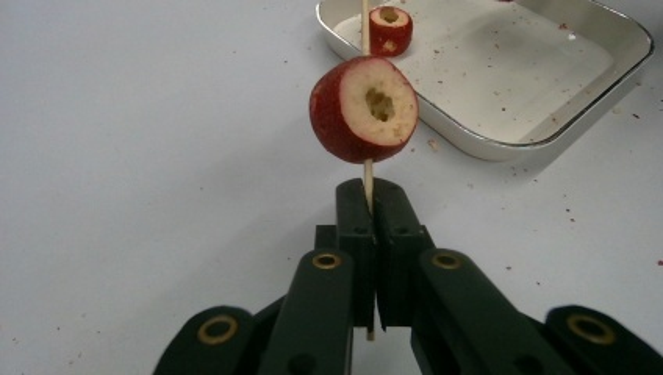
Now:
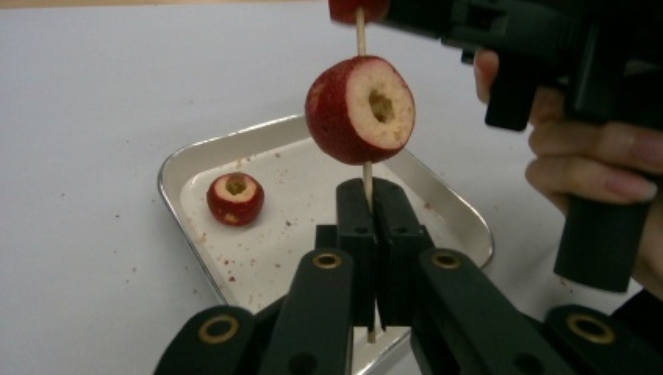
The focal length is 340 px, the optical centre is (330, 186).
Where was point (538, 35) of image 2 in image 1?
out of view
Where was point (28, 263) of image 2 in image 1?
[235, 99]
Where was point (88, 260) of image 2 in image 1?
[279, 93]
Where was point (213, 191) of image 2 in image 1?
[371, 22]
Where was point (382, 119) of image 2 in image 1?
moved
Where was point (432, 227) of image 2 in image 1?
[573, 43]
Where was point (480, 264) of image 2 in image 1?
[640, 59]
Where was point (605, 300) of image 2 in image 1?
out of view
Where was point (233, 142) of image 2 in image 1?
out of view
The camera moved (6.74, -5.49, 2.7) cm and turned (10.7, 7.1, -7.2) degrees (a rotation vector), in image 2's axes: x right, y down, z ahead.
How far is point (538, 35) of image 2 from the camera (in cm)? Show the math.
In image 1: out of view, so can't triangulate
Estimated depth ≈ 13.0 cm
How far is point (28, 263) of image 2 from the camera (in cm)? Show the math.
In image 1: (235, 99)
Lens distortion: small
Corrected for the turn = (235, 99) rotated by (-10.7, -7.1, 7.2) degrees = (200, 148)
Disparity in x = 200 - 28 = 172 px
Pixels from centre = 200 - 330 = -130 px
Depth = (focal length * move right - pixels from centre * move ahead) / disparity = (340 * 6.74 - (-130) * 2.7) / 172 = (2291.6 - (-351)) / 172 = 2642.6 / 172 = 15.4 cm
